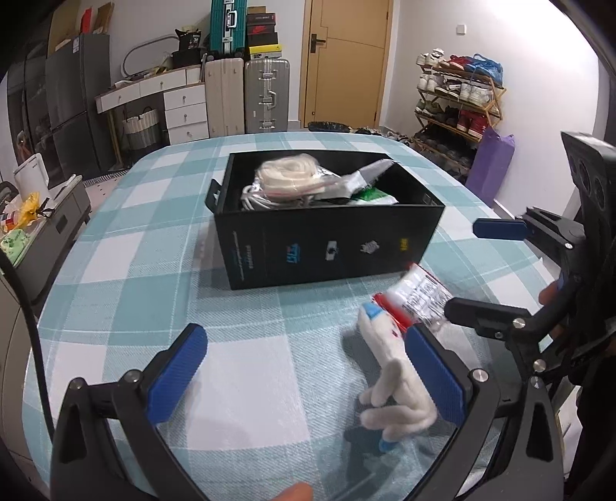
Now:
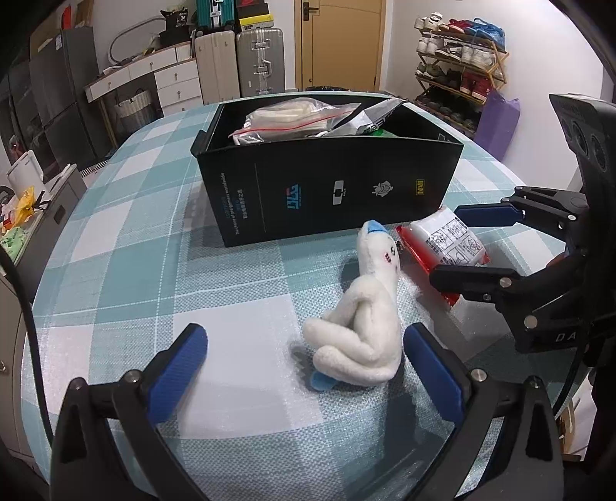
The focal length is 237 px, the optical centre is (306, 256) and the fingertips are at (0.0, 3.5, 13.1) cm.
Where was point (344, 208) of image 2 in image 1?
[336, 263]
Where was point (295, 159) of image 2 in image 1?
[297, 224]
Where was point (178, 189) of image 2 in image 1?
[186, 228]
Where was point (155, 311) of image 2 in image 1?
[167, 340]
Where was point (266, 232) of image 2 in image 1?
[268, 280]
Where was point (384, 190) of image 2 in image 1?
[371, 248]
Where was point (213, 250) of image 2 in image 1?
[220, 292]
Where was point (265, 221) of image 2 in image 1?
[268, 272]
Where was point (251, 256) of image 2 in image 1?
[254, 300]
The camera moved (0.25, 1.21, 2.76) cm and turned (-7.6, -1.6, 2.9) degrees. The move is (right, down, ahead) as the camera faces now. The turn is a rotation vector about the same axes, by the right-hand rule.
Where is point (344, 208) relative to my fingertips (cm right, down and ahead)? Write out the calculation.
In image 1: (336, 263)
Lens distortion: small
Without the rotation = (336, 263) rotated by (7.6, 1.6, -2.9) degrees = (342, 230)
Shift in y = 230 - 208 = 22 px
Pixels from centre = 230 - 256 = -26 px
Depth = (focal length * move down - pixels from centre * move ahead) / shift = (237 * 1.21 - (-26) * 2.76) / 22 = (286.77 - (-71.76)) / 22 = 358.53 / 22 = 16.3 cm
Right of the camera = (x - centre x) * depth / focal length = (344 - 306) * 16.3 / 237 = 2.6 cm
Down from the camera = (y - centre y) * depth / focal length = (208 - 256) * 16.3 / 237 = -3.3 cm
Offset = (right, down, depth) - fingertips = (2.6, -3.3, 16.3) - (0.0, 3.5, 13.1) = (2.6, -6.8, 3.2) cm
Between the fingers? no
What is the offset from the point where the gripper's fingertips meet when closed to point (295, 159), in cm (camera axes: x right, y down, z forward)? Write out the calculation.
In image 1: (297, 224)
Lens distortion: too large to triangulate
Depth by eye ~ 12.1 cm
Right of the camera ~ -0.6 cm
Down from the camera ~ -5.2 cm
Offset = (right, down, depth) - fingertips = (-0.6, -5.2, 12.1) - (0.0, 3.5, 13.1) = (-0.6, -8.7, -1.0) cm
Between the fingers? no
